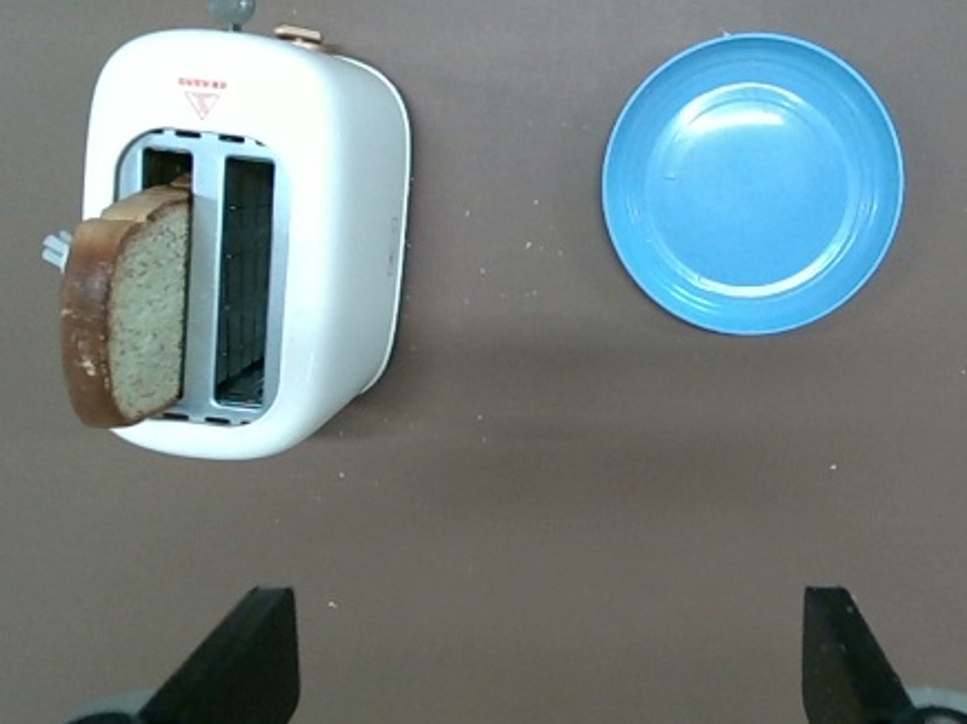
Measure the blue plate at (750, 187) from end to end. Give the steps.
Physical span ≈ 19.8 cm
Edges: (753, 34), (753, 334)
Span in pixels = 334 - 34 = 300 px
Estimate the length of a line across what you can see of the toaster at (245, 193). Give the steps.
Physical span ≈ 21.8 cm
Edges: (228, 459), (256, 36)
Span in pixels = sqrt((256 - 228)^2 + (459 - 36)^2) = 424 px
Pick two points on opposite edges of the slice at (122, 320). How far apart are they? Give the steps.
Physical span ≈ 10.4 cm
Edges: (118, 424), (128, 197)
Span in pixels = sqrt((128 - 118)^2 + (424 - 197)^2) = 227 px
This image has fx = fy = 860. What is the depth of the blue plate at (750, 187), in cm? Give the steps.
Depth = focal length * physical span / span in pixels = 860 * 19.8 / 300 = 56.8 cm
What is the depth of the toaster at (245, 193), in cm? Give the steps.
Depth = focal length * physical span / span in pixels = 860 * 21.8 / 424 = 44.2 cm
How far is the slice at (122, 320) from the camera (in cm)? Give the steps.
Depth = focal length * physical span / span in pixels = 860 * 10.4 / 227 = 39.4 cm
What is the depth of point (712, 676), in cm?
64.3
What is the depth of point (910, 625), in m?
0.639
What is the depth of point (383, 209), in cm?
52.3
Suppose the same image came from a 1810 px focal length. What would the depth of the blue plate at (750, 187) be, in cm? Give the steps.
Depth = focal length * physical span / span in pixels = 1810 * 19.8 / 300 = 119.5 cm
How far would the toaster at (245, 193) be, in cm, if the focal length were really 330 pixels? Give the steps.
Depth = focal length * physical span / span in pixels = 330 * 21.8 / 424 = 17.0 cm
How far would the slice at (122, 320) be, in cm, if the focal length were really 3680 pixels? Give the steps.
Depth = focal length * physical span / span in pixels = 3680 * 10.4 / 227 = 168.6 cm
